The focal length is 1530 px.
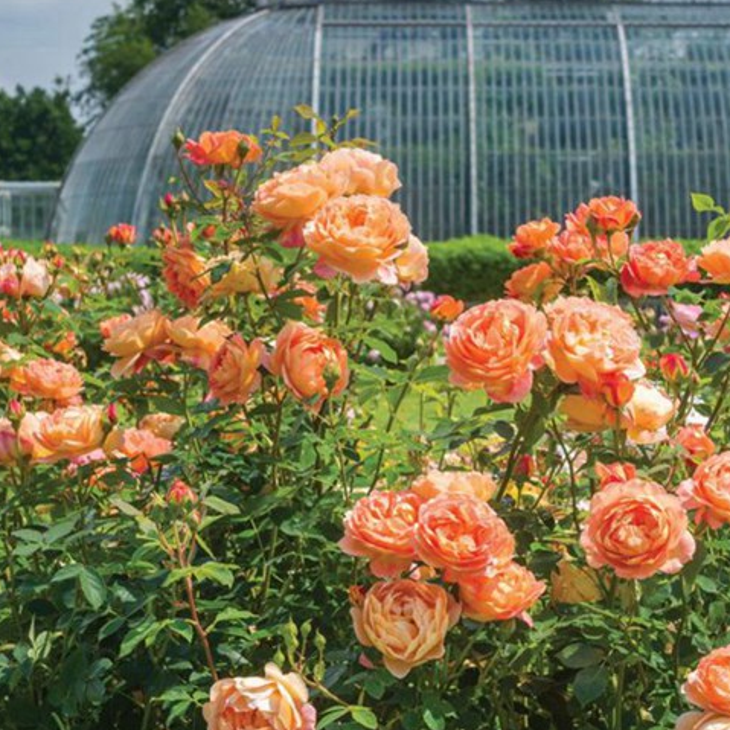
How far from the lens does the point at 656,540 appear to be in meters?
2.01

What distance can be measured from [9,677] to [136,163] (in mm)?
19623

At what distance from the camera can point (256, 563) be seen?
2.54m

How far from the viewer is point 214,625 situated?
2.38 metres

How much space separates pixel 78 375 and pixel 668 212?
18.3 m

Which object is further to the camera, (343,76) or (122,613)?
(343,76)

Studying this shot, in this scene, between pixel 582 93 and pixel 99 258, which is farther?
pixel 582 93

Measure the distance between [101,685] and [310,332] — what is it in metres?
0.63

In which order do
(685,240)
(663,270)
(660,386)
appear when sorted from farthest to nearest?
(685,240) > (660,386) > (663,270)

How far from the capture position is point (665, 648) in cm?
246

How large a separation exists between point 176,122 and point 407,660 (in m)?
20.0

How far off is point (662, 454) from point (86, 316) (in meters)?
2.57

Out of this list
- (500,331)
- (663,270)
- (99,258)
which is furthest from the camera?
(99,258)

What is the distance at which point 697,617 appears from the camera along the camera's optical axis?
2.37m

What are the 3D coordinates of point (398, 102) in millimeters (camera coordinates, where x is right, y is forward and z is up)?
(459, 21009, 3591)

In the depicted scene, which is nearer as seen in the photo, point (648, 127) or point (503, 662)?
point (503, 662)

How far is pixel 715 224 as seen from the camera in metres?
2.68

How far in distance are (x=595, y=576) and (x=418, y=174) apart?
18256 mm

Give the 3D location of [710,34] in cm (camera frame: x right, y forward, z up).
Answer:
(494, 2190, 473)

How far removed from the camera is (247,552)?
2696mm

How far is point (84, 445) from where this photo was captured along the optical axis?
2.47m

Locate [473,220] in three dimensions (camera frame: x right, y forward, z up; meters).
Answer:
(1.42, 20.15, 1.90)

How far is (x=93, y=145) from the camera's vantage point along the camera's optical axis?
23208 mm
